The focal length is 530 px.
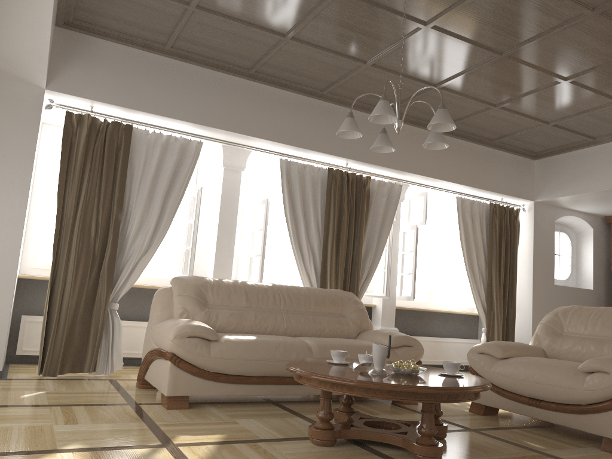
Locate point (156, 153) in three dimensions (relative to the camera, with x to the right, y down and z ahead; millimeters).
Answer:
(-1375, -700, 4866)

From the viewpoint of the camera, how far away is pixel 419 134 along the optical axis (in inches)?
241

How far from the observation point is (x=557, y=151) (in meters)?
6.64

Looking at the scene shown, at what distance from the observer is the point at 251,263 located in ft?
18.8

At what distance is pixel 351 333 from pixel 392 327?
71.6 inches

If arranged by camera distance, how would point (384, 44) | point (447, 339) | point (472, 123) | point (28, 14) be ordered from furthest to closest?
point (447, 339) > point (472, 123) > point (384, 44) > point (28, 14)

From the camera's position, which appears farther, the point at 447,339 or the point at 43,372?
the point at 447,339

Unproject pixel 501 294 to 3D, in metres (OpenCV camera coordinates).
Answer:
(2.44, 0.81, 6.60)

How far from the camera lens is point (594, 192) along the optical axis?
20.4 ft

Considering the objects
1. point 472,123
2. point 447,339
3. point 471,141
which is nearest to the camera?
point 472,123

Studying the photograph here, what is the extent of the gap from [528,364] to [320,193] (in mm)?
2716

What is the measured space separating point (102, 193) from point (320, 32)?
2276 mm

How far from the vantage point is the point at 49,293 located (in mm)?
4353

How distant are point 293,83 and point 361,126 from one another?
94cm

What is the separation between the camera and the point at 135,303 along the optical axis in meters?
5.36

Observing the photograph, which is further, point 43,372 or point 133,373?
point 133,373

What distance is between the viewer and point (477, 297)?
21.6 feet

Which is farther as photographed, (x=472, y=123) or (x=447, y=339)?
(x=447, y=339)

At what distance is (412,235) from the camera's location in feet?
23.7

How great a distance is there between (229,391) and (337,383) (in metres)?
1.21

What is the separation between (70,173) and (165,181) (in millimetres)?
801

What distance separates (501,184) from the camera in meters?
6.68

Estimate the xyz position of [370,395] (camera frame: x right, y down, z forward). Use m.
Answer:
(0.32, 0.81, 2.58)
